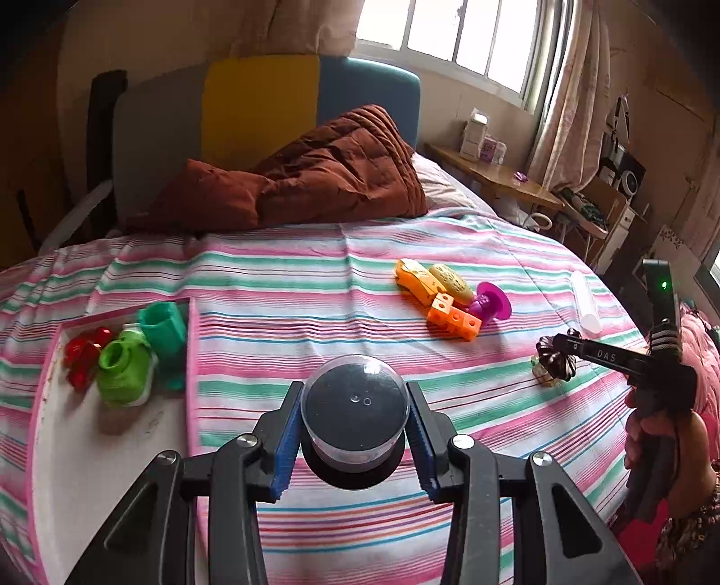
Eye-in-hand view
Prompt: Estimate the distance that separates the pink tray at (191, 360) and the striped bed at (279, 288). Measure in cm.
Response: 13.9 centimeters

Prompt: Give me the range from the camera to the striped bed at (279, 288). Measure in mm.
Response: 303 millimeters

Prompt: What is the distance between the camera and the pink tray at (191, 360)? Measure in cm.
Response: 18.7 centimeters

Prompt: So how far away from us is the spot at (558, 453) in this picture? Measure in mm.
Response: 194 millimeters

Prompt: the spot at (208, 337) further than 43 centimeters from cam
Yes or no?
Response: no

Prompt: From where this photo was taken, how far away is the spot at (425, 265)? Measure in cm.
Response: 37.8 centimeters

